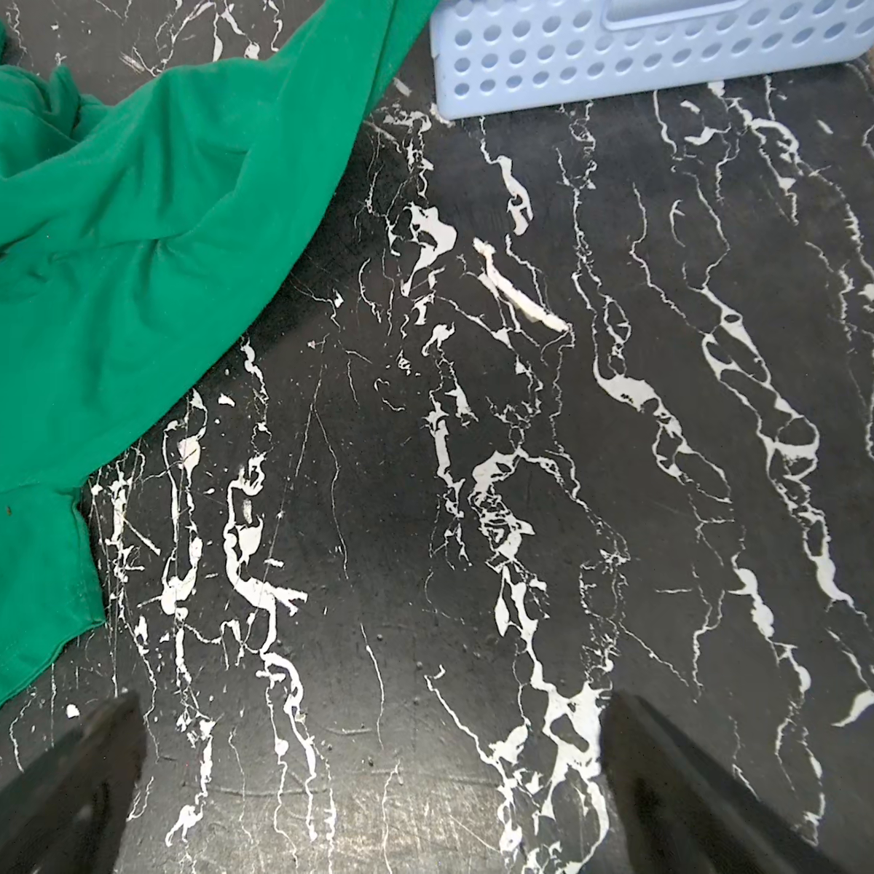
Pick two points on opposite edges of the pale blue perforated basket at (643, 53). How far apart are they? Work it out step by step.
Real span ≈ 23.4 cm
Edge pixels: (433, 60), (850, 60)
Apparent span = 850 - 433 = 417 px
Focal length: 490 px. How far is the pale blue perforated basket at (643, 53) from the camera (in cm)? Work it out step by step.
Depth = focal length · real span / apparent span = 490 · 23.4 / 417 = 27.5 cm
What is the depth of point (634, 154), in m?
0.29
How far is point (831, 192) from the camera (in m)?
0.26
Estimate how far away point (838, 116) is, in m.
0.27
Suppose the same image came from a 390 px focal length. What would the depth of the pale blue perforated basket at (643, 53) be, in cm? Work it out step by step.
Depth = focal length · real span / apparent span = 390 · 23.4 / 417 = 21.9 cm
